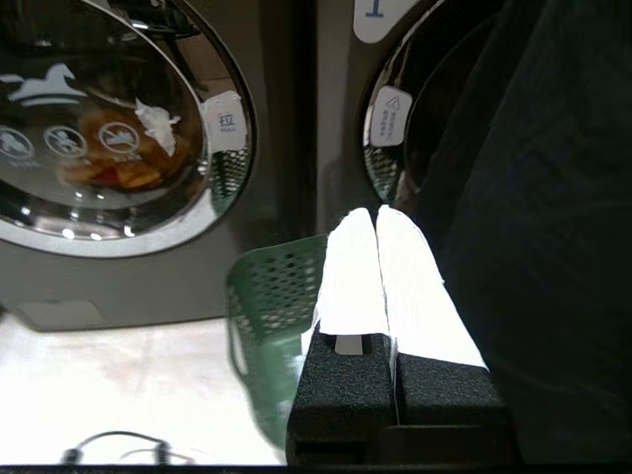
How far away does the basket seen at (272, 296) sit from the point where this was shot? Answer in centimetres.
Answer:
95.0 cm.
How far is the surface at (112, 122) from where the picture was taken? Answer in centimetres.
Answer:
I'd estimate 64.8 cm.
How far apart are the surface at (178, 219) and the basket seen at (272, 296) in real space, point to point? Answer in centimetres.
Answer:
26.6 cm
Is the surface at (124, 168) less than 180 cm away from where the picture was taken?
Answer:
yes
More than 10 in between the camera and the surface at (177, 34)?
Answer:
yes
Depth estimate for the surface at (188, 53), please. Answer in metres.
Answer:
Roughly 0.577 m from the viewpoint.
